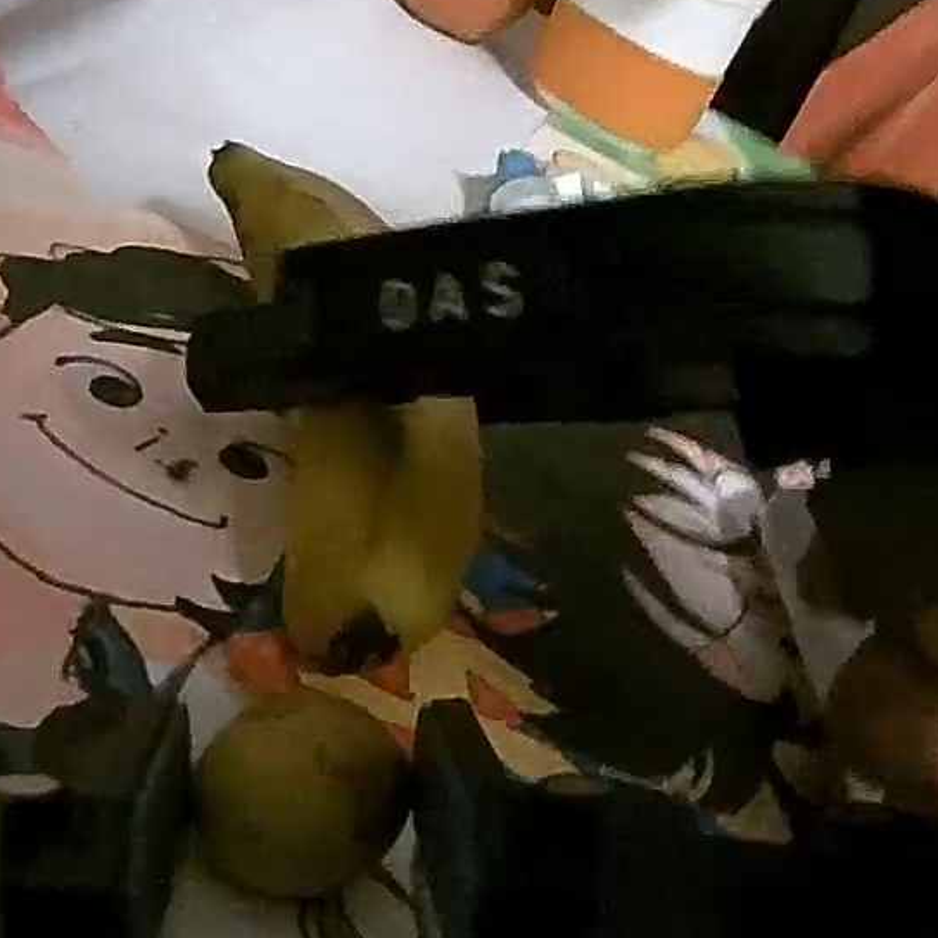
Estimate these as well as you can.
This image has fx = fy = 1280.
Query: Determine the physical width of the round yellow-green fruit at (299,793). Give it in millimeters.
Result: 24mm.
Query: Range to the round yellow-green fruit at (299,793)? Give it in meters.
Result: 0.142m.
